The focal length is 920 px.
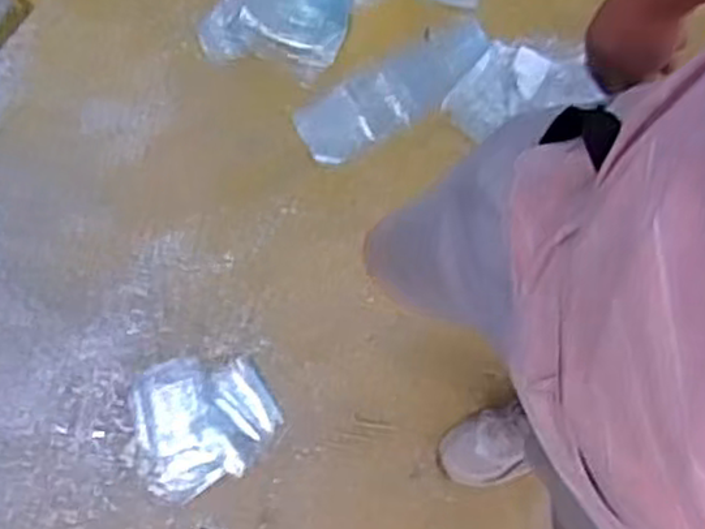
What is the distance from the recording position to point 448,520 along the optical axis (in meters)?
1.440

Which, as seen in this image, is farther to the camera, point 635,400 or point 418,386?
point 418,386

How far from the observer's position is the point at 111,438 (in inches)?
58.02

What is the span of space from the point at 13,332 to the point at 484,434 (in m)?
0.777

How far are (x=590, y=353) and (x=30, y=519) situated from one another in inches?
49.22

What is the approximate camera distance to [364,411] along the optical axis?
1.464 m

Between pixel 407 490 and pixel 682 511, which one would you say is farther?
pixel 407 490

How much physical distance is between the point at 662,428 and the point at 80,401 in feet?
4.076

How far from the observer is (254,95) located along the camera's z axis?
156.7 centimetres

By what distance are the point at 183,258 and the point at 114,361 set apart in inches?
7.91

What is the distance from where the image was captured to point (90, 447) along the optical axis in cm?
147.1

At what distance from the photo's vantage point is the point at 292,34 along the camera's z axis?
1.568 meters

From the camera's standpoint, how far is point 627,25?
67.3 cm

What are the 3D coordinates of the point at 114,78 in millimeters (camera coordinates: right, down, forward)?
(-405, -316, 1551)

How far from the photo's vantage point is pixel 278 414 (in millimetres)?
1472

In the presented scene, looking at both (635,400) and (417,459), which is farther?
(417,459)

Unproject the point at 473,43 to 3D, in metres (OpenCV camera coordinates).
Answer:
(0.205, -0.373, 1.540)

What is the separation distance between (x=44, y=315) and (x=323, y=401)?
0.480m

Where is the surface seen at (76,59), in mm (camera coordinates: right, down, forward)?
(-470, -349, 1550)

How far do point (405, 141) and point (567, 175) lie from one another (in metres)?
0.947

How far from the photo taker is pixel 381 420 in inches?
57.59
